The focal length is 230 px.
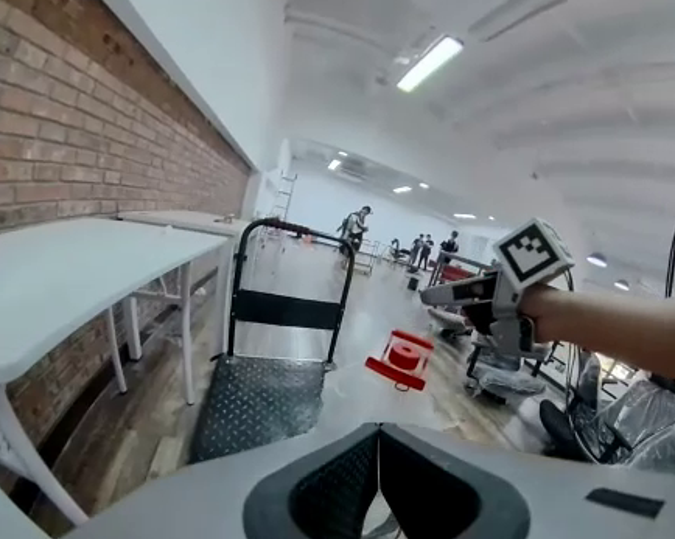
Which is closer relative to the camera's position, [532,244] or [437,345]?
[532,244]

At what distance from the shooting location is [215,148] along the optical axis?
192.8cm

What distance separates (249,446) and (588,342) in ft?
2.88

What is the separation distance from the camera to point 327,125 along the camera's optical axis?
3642 millimetres

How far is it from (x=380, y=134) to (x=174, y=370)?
13.650ft

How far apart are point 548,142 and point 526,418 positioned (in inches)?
175.78

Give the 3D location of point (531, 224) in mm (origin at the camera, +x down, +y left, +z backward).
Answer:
(-60, -212, -214)

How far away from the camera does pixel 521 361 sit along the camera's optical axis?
151.0 centimetres

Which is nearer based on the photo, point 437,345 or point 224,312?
point 224,312

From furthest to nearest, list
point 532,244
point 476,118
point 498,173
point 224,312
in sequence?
1. point 498,173
2. point 476,118
3. point 224,312
4. point 532,244

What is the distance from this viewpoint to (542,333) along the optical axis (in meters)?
0.21

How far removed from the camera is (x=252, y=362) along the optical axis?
3.478 ft

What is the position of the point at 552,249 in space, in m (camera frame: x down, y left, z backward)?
(-0.032, -0.226, -0.193)

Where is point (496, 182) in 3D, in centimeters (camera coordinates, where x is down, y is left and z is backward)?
(-186.6, -307.4, -403.4)

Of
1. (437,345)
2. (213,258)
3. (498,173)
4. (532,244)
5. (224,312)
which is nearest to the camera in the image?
(532,244)

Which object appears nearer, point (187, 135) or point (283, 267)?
point (187, 135)

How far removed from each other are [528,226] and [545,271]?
0.06 m

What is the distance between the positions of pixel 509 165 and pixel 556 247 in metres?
5.37

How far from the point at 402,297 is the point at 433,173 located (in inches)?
91.42

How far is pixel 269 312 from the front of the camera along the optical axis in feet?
3.37

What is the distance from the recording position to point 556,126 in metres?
2.58

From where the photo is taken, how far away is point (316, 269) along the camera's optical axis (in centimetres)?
456.7

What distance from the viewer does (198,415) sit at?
0.86 meters
